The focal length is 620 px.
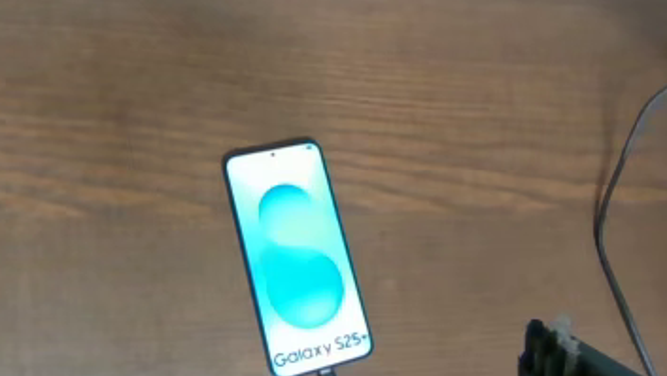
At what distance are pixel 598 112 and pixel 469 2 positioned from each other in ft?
0.49

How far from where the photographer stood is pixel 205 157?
1.432ft

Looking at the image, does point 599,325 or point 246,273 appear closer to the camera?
point 246,273

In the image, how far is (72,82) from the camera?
0.41 m

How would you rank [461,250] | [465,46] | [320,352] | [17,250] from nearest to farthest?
[17,250] < [320,352] < [461,250] < [465,46]

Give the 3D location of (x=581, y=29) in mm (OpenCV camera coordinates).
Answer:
(224, -147, 587)

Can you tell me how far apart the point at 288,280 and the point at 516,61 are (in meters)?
0.29

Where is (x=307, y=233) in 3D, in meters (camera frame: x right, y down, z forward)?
(-0.020, 0.032, 0.439)

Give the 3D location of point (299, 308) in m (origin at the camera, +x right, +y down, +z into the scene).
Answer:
(-0.025, 0.082, 0.425)

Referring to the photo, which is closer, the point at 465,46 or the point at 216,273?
the point at 216,273

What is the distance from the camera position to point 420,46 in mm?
523

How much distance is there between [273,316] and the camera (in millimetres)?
421

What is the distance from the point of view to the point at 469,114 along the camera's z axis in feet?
1.72

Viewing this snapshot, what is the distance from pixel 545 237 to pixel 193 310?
286 mm

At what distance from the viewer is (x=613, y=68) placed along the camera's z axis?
58.9cm

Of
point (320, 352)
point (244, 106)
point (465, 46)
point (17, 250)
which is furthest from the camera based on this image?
point (465, 46)

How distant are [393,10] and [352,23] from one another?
42 mm

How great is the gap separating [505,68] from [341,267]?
0.778 ft

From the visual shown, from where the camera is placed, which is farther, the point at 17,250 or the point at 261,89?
the point at 261,89

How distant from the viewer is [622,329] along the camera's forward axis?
1.716 ft

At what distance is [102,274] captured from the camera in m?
0.39

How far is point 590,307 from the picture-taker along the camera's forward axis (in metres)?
0.52

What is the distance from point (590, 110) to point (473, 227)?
16.7 cm
